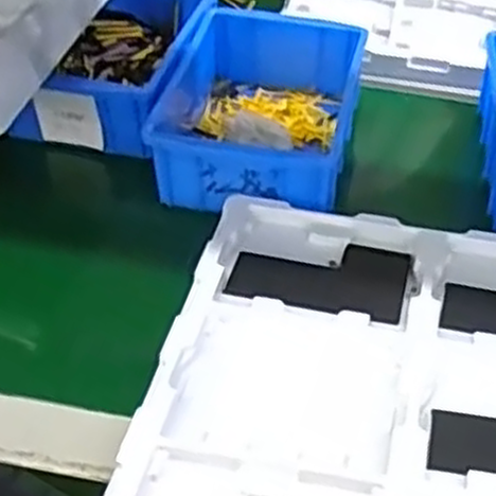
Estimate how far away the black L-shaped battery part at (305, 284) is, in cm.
49.6
